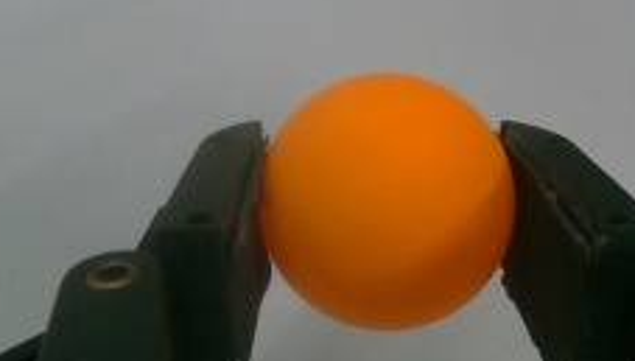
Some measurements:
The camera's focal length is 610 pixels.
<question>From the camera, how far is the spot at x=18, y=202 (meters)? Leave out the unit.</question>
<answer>0.17</answer>
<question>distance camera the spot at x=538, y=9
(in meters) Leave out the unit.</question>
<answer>0.27</answer>
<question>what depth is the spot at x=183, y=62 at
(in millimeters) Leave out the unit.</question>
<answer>208</answer>
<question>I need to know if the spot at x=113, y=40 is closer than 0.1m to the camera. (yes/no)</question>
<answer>No.</answer>
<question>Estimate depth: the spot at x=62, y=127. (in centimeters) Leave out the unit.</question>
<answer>18</answer>
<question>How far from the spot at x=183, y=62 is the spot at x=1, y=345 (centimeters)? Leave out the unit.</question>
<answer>10</answer>
